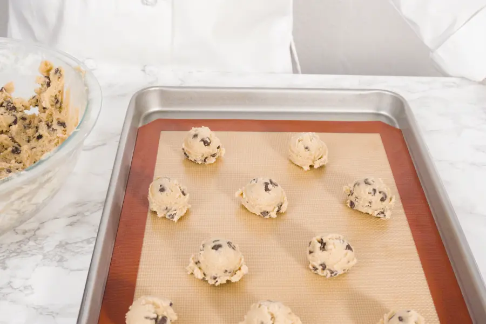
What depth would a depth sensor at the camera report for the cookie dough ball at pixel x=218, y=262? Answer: The distance from the camera to the cookie dough ball at pixel x=218, y=262 is 53.1 cm.
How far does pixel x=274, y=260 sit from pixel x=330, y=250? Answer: Pixel x=274, y=260 lies at a distance from pixel x=330, y=250 of about 5.1 cm.
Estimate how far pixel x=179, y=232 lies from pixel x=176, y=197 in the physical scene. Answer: The estimated distance from pixel x=179, y=232 to pixel x=176, y=197 is 3.1 cm.
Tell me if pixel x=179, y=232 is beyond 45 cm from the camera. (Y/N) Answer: Y
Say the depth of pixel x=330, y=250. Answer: The camera is separated from pixel x=330, y=250 by 54.1 cm.
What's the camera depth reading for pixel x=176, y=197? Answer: The picture puts pixel x=176, y=197 at a depth of 57.9 cm.
